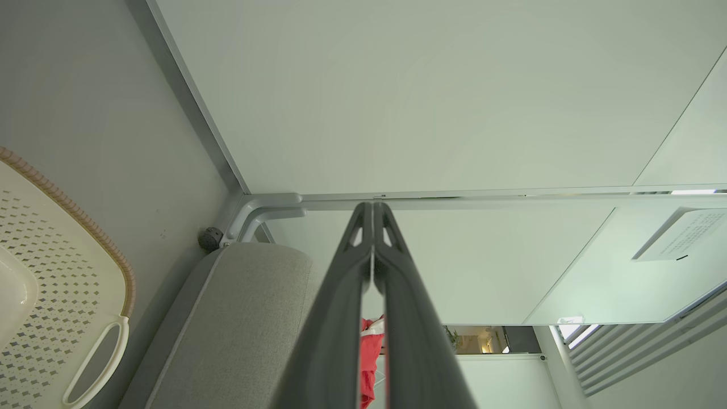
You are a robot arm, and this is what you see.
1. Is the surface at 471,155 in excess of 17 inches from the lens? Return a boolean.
True
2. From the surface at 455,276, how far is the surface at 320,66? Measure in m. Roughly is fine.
0.93 meters.
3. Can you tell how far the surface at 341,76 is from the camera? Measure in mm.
598 millimeters.
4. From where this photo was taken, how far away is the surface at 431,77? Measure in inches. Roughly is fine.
23 inches.
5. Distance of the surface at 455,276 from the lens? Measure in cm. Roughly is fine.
112 centimeters.
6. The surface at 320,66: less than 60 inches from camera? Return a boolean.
True
